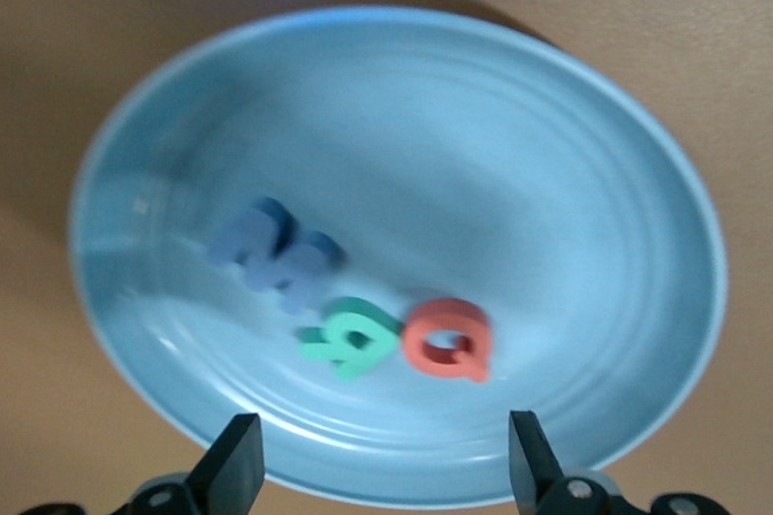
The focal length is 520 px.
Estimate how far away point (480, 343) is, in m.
0.183
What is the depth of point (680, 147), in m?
0.148
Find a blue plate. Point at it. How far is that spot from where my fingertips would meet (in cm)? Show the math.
Where the fingertips would meet: at (385, 426), depth ~ 16.4 cm
Blue plate: at (524, 182), depth ~ 15.3 cm
Ahead = object depth - fingertip depth = 15.3 - 16.4 = -1.1 cm
Right of the fingertips ~ 4.2 cm
Down from the fingertips ~ -7.6 cm
Straight-line distance = sqrt(ahead**2 + right**2 + down**2) = sqrt((-1.1)**2 + 4.2**2 + (-7.6)**2) = 8.8 cm
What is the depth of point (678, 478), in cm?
23.1
